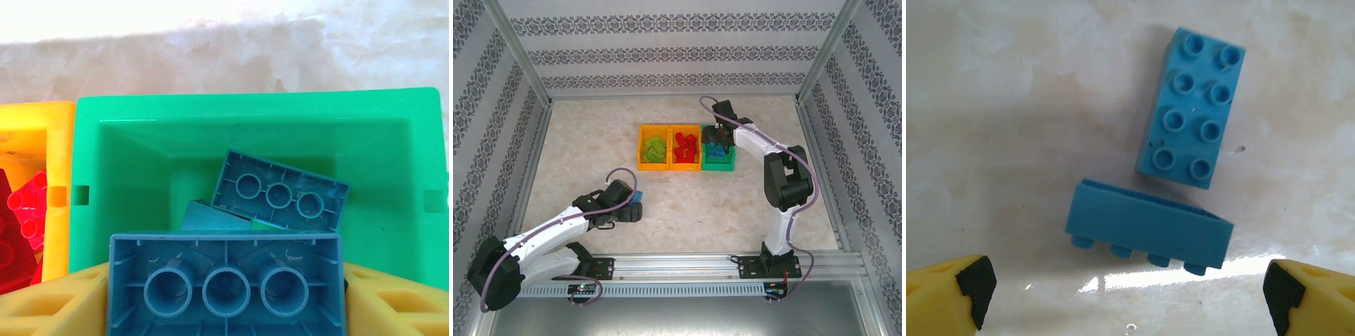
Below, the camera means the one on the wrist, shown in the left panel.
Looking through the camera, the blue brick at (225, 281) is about 0.08 m away.
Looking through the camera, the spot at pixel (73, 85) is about 0.19 m away.
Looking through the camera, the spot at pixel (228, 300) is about 0.08 m away.
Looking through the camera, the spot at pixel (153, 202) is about 0.15 m away.
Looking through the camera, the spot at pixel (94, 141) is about 0.10 m away.
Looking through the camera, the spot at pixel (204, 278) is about 0.08 m away.
